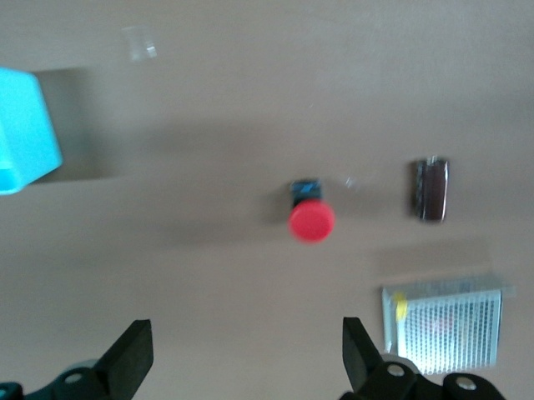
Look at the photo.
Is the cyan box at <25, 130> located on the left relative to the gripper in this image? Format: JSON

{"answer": true}

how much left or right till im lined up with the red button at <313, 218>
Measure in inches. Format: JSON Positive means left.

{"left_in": -2}

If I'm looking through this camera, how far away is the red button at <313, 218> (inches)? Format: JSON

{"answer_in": 11}

